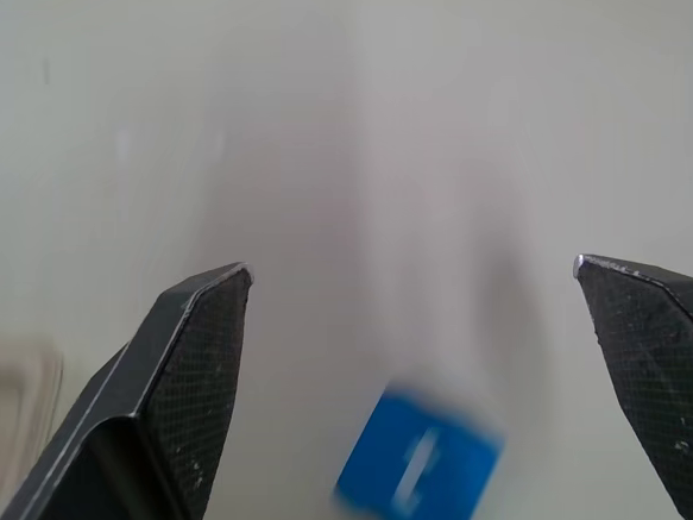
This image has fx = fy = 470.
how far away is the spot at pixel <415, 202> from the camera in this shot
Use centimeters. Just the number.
15.4
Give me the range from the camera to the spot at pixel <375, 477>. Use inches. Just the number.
4.7
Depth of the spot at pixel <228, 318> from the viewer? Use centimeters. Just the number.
8.5
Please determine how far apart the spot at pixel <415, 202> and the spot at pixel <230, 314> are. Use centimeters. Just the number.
8.6
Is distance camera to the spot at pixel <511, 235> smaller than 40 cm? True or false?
true
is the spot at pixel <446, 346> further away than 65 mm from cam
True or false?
true
